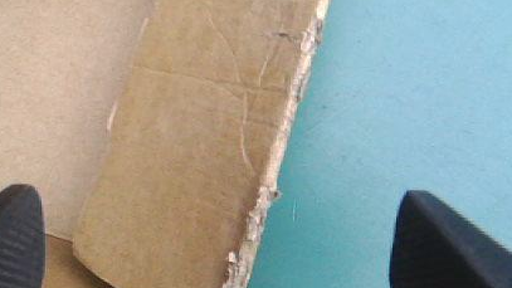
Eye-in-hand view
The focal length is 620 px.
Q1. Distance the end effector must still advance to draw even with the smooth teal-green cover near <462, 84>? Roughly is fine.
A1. 20 cm

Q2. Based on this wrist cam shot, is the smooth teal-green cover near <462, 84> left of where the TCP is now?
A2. No

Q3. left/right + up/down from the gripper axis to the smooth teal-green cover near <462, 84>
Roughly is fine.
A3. 13 cm to the right, then 5 cm down

